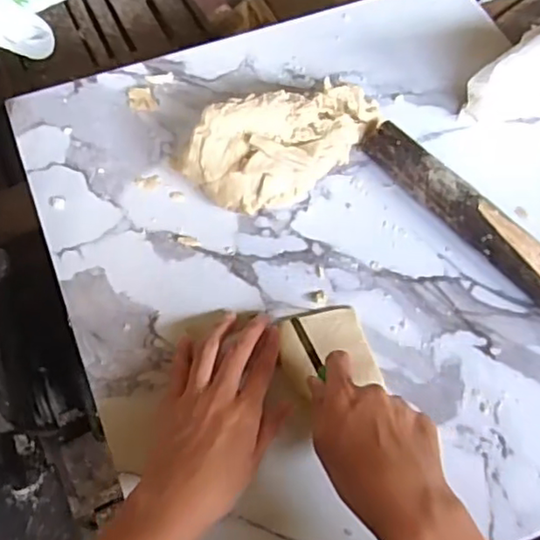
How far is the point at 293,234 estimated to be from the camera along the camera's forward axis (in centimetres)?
53.1

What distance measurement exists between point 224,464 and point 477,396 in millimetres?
207

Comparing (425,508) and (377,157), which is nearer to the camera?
(425,508)

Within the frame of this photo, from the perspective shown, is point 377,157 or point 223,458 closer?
point 223,458

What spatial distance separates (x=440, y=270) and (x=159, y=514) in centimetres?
30.0

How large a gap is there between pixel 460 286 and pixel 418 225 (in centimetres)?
6.1

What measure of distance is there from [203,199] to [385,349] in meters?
0.194

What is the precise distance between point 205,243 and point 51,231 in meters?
0.132

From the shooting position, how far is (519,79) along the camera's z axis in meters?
0.555

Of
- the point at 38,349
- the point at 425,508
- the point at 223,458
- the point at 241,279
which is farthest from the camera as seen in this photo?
the point at 38,349

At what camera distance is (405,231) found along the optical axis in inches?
21.48

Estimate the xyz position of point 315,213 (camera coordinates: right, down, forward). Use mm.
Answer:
(35, -49, 540)

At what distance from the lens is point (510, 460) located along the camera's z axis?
47.6 centimetres

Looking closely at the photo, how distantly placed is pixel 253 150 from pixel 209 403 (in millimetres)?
204

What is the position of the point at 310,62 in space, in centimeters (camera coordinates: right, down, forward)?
(3.6, -20.6, 61.1)

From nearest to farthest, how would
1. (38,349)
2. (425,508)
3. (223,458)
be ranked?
(425,508) → (223,458) → (38,349)

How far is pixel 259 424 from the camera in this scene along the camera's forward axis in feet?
1.380

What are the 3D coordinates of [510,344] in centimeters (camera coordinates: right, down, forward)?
(18.1, 5.7, 51.5)

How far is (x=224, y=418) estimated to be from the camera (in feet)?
1.337

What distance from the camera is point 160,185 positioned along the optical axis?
0.532 m

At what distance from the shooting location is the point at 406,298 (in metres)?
0.518

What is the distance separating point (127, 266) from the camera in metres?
0.499
